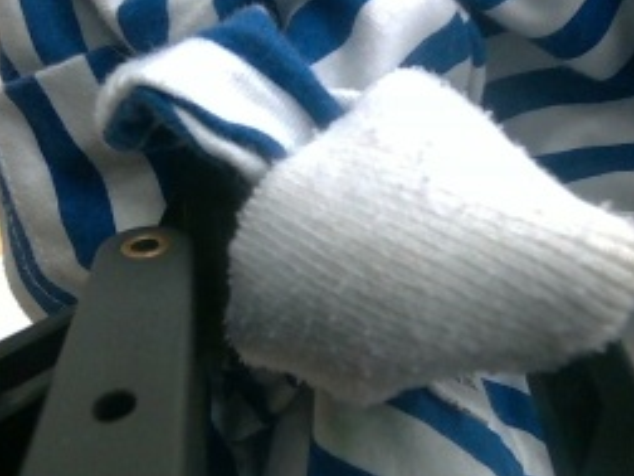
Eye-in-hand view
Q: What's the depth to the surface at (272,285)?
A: 2.7 in
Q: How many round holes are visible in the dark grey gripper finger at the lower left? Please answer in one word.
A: Two
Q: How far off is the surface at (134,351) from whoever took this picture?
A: 2.4 in
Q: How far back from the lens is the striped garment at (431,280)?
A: 2.4 in
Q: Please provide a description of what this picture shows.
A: The picture shows a close-up of crumpled blue and white striped fabric with a white cuff-like piece in front of it and a dark grey gripper finger at the lower left.
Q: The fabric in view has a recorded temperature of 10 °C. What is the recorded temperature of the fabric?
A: The recorded temperature of the fabric is 10 °C.
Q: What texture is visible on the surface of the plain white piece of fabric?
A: Fine parallel ribbing
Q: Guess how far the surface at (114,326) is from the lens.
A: 2.5 in
